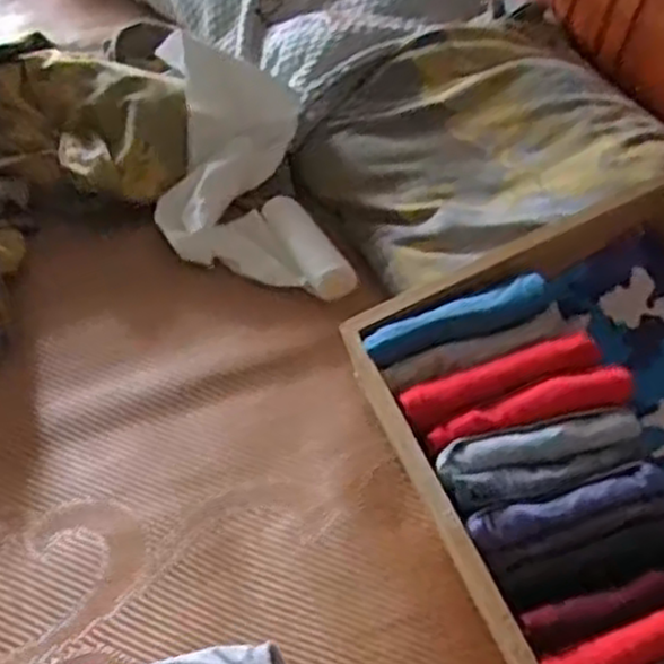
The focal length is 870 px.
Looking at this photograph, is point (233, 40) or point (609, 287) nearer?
point (609, 287)

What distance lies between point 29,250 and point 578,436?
56.7cm

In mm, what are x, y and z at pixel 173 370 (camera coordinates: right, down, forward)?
(-147, 36, 800)

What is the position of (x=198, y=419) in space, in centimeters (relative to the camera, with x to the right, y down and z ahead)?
(-11.7, 7.6, 75.3)

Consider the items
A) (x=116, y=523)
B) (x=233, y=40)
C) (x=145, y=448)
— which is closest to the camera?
(x=116, y=523)

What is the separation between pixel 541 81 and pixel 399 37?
0.607 ft

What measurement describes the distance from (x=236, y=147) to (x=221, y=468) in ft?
1.274

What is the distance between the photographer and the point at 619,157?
86.0cm

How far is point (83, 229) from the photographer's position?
922 millimetres

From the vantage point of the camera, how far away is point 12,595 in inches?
23.43

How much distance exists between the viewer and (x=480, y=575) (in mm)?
585

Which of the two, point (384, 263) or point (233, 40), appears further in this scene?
point (233, 40)

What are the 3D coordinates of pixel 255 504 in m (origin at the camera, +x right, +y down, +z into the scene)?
(-0.061, 0.137, 0.687)

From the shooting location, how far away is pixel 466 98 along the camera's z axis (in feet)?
3.209

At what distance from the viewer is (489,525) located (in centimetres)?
60.3

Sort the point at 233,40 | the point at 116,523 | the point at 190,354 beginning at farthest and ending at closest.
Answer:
the point at 233,40
the point at 190,354
the point at 116,523

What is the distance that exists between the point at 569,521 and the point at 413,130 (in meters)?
0.509

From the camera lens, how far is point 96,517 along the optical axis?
658 mm

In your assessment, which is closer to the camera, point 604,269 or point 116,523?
point 116,523

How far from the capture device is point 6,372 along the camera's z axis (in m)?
0.774

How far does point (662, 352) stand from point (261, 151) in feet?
1.541

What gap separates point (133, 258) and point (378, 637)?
484mm

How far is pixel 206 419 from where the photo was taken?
0.754 m
